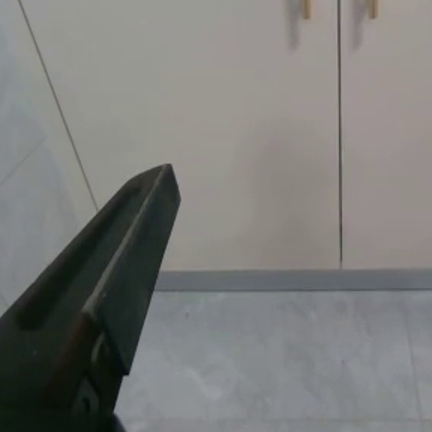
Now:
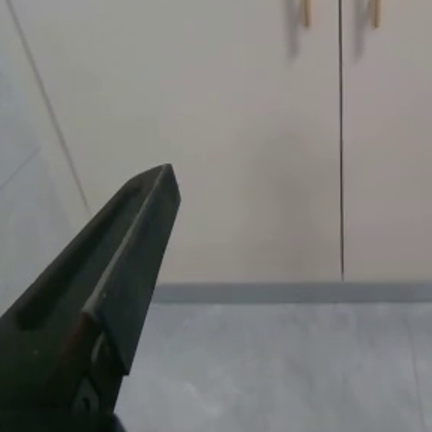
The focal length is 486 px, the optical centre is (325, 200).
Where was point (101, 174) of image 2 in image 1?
[105, 163]
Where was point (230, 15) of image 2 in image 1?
[231, 7]
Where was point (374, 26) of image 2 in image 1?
[371, 17]
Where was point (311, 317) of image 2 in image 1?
[310, 305]
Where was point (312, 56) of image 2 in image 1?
[312, 47]
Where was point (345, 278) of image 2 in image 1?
[344, 266]
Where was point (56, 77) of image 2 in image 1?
[62, 67]
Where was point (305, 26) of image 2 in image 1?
[305, 18]
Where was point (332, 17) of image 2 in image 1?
[330, 8]
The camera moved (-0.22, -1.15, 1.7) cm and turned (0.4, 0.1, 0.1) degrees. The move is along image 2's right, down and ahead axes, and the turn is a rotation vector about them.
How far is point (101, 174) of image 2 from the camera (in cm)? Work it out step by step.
In image 1: (105, 163)
Lens distortion: small
Without the rotation = (105, 163) rotated by (-0.4, -0.1, -0.1) degrees = (104, 167)
Parallax in y = 167 - 174 = -7 px, too small to triangulate
Depth by eye ≈ 69.0 cm
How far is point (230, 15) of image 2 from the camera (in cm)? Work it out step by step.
In image 1: (231, 7)
Lens distortion: small
Without the rotation = (231, 7) rotated by (-0.4, -0.1, -0.1) degrees = (230, 11)
Parallax in y = 11 - 15 = -4 px, too small to triangulate
Depth by eye ≈ 55.5 cm
